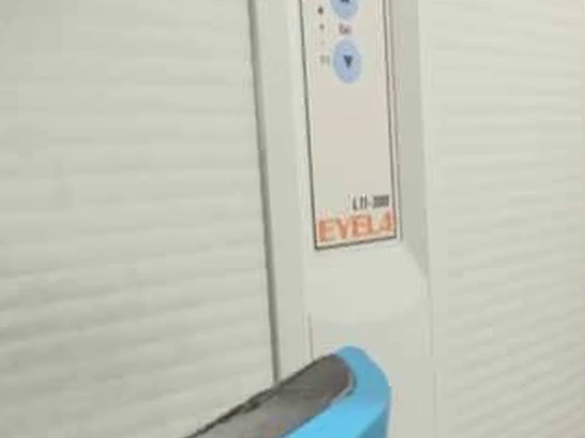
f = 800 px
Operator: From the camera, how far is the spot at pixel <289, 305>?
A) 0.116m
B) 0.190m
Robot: B
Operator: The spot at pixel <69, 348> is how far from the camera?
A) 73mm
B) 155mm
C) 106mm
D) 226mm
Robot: B
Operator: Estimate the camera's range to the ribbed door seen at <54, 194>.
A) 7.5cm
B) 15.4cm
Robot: B
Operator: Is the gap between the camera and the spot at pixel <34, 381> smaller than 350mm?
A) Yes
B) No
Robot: A
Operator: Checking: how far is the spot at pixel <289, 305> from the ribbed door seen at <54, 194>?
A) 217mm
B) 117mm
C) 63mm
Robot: C
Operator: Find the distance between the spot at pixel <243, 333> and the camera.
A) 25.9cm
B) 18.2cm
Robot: B
